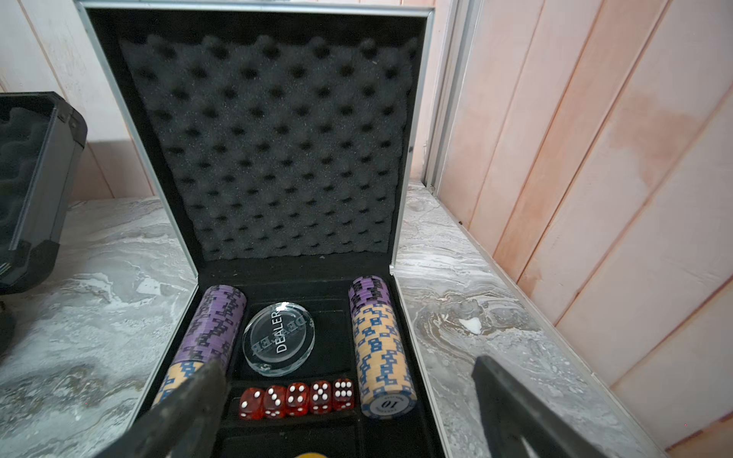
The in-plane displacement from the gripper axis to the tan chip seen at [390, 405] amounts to 2.6 cm right and 9.6 cm down.
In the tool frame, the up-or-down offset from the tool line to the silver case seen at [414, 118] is 6.9 cm up.
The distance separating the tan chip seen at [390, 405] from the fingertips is 11.0 cm.
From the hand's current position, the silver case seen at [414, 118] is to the right.
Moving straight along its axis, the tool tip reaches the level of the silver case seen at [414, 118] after 15.3 cm.
